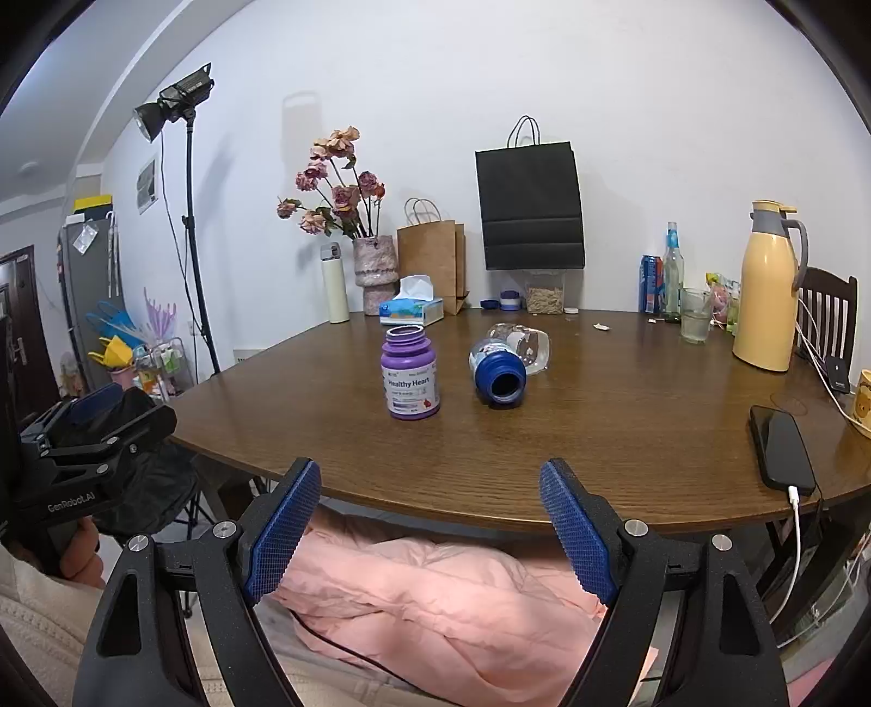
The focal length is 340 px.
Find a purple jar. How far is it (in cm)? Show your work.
Location: (410, 376)
Edges: (382, 374), (436, 370)
Apparent size = √((436 − 382)² + (374 − 370)²) = 54 px
Physical size ≈ 6.1 cm
Depth = focal length × physical size ÷ apparent size = 340 × 6.1 ÷ 54 = 38.4 cm
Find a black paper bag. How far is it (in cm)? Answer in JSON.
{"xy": [529, 207], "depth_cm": 71.4}
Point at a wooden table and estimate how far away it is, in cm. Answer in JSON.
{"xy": [599, 435], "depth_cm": 30.6}
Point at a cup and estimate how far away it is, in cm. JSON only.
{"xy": [533, 348], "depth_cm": 46.4}
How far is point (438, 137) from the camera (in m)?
0.82
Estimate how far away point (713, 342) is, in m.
0.53
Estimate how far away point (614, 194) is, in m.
0.72
